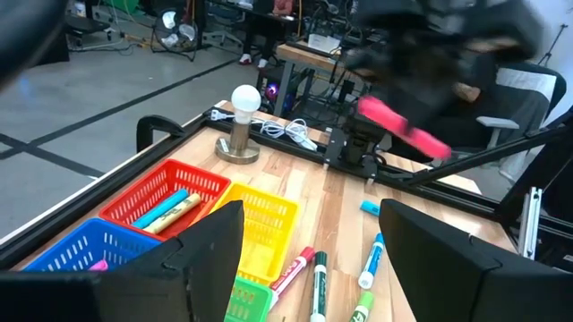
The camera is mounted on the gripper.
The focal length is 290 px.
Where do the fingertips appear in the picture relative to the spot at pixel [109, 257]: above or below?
The fingertips appear above the spot at pixel [109, 257] in the picture.
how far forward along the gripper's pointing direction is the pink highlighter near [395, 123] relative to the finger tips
Moving straight along its axis, the tool tip reaches the level of the pink highlighter near [395, 123] after 17.9 cm.
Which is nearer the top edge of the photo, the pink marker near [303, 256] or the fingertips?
The fingertips are nearer the top of the photo than the pink marker near [303, 256].
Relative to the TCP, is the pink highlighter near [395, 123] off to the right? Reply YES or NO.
YES
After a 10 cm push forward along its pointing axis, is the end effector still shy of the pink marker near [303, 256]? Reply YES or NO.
YES
